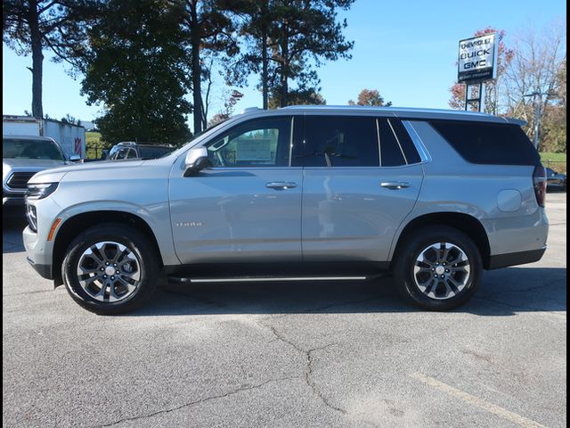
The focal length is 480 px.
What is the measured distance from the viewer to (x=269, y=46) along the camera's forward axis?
29844 millimetres

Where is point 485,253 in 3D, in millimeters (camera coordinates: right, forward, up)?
(2091, 4980, -413)

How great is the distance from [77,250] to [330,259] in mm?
2427

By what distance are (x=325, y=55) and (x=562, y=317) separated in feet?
87.7

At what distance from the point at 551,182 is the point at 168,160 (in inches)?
1141

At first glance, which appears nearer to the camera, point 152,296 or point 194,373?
point 194,373

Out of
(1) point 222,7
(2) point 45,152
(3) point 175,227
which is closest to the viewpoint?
(3) point 175,227

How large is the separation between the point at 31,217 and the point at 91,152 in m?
37.1

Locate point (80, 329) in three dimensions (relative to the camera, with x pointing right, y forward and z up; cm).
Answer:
(-183, 428, -103)

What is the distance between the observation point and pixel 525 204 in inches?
192

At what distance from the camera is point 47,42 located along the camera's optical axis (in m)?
27.3

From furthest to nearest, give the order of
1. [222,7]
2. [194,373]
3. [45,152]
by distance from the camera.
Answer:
[222,7]
[45,152]
[194,373]

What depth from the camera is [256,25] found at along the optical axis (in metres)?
27.6

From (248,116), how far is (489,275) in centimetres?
402

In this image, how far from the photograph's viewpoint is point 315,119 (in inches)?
190

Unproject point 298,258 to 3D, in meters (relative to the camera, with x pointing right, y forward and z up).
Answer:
(0.14, 4.74, -0.44)

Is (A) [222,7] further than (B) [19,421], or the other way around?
(A) [222,7]

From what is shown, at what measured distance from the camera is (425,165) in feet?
15.8

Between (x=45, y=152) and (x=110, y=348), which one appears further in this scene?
(x=45, y=152)

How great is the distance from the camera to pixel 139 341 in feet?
13.2

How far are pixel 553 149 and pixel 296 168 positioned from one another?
66545 mm

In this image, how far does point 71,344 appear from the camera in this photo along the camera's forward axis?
155 inches

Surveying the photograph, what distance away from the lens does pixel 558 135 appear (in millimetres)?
57438
